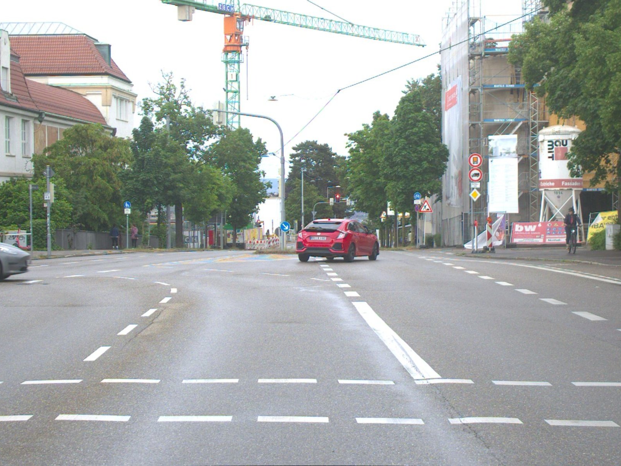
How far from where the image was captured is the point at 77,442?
28.5ft

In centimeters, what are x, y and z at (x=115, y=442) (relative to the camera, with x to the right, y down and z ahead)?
(-128, 137, 875)

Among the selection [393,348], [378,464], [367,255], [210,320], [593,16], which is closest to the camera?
[378,464]

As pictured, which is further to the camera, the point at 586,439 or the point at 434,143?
the point at 434,143

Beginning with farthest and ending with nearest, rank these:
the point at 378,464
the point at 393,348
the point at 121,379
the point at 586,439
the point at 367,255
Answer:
the point at 367,255
the point at 393,348
the point at 121,379
the point at 586,439
the point at 378,464

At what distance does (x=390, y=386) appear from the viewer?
38.4ft

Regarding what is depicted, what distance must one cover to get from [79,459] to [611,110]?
40.6m

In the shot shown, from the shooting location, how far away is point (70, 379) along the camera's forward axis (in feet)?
40.0

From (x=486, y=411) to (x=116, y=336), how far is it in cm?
713

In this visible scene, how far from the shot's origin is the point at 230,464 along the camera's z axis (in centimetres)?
787

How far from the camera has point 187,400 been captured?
1066cm

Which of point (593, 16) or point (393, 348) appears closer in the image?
point (393, 348)

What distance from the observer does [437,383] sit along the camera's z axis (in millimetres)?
12080

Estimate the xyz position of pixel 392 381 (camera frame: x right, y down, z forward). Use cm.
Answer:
(75, 135, 1215)

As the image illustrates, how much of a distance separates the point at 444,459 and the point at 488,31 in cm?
7341

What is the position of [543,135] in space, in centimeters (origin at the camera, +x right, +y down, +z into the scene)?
(1364, -568, 7810)

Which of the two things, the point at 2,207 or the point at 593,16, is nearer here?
the point at 593,16

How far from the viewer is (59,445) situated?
8553mm

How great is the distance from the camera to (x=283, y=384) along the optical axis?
1181 cm

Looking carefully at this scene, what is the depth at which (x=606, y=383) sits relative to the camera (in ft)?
40.3

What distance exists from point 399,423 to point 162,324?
8987 millimetres

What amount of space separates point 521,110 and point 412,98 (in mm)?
6460

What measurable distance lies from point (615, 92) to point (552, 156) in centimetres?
3146
